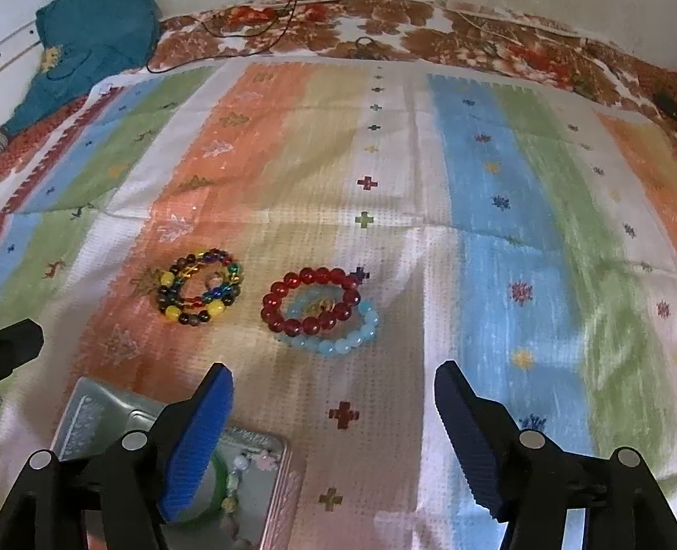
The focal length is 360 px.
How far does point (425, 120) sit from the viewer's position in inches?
17.13

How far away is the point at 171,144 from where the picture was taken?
42.3cm

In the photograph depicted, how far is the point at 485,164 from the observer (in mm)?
382

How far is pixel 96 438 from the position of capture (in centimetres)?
18.1

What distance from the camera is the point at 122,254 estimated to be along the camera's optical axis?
1.032 ft

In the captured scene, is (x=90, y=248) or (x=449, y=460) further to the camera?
(x=90, y=248)

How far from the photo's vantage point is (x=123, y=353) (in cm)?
25.1

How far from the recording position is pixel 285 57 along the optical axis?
58.6cm

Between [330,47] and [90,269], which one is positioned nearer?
[90,269]

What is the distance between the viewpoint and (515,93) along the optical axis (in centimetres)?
51.8

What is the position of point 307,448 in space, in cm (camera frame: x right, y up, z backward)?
(-2.0, -11.3, -21.3)

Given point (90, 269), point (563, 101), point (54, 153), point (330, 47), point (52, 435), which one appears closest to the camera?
point (52, 435)

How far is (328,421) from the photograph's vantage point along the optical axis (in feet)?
0.74

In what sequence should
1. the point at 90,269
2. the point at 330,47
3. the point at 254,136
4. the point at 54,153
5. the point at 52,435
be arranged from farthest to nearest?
the point at 330,47, the point at 54,153, the point at 254,136, the point at 90,269, the point at 52,435

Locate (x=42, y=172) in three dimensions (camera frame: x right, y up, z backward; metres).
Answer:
(-0.500, 0.176, -0.432)

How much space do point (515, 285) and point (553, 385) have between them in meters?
0.09

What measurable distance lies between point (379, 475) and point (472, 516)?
0.226 feet

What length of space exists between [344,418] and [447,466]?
75 mm

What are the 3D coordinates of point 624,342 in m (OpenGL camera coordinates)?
(0.260, -0.060, -0.244)

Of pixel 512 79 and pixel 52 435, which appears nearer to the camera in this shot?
pixel 52 435

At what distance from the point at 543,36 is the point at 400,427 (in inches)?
35.10

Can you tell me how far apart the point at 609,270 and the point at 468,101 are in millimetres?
336

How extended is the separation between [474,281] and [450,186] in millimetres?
122
